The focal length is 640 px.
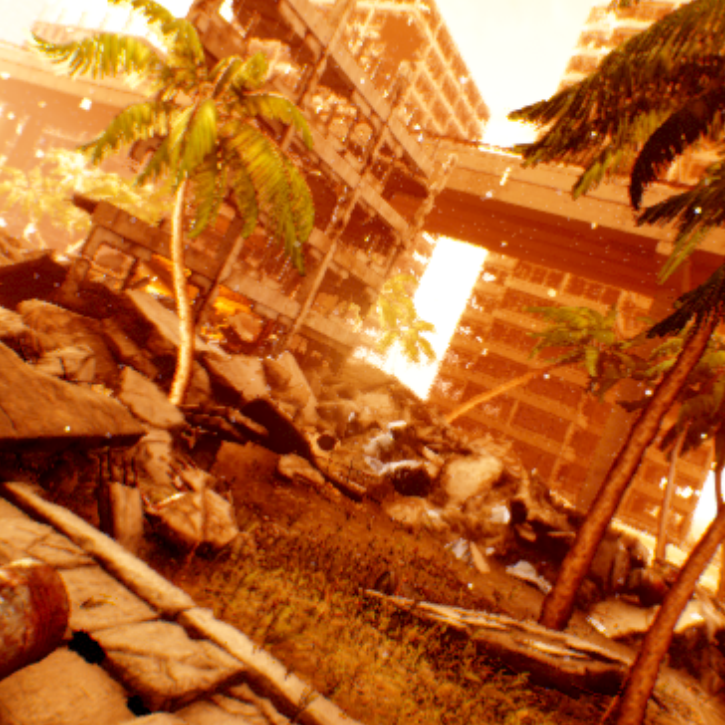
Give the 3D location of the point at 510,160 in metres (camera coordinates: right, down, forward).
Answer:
(9.44, -12.86, 38.63)

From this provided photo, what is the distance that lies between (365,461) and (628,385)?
23.5m

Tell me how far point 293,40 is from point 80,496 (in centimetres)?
2055

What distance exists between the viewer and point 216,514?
7.60 meters

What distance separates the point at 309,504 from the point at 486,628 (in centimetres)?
519

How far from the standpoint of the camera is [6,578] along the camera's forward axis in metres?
3.49

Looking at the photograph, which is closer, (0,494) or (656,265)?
(0,494)

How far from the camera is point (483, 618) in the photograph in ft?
32.6

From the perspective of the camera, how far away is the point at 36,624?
11.4ft

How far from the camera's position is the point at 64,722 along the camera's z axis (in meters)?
3.74

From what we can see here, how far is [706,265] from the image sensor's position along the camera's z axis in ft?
117

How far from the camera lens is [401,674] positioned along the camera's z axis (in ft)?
20.4

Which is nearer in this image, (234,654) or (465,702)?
(234,654)

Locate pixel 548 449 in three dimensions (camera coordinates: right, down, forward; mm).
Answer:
(15246, 6797, 51153)

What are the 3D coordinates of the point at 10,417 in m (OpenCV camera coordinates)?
(-3.46, 0.50, 6.73)

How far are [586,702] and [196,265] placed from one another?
16.9m

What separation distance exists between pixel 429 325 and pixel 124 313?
110ft

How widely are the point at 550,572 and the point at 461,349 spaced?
48.4 metres

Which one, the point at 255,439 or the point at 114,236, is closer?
the point at 255,439

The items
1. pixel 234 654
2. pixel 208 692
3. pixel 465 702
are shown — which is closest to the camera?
pixel 208 692

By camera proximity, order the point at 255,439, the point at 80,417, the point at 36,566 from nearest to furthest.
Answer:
the point at 36,566
the point at 80,417
the point at 255,439

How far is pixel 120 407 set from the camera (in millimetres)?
8970

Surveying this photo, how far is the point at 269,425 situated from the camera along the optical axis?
15633 millimetres
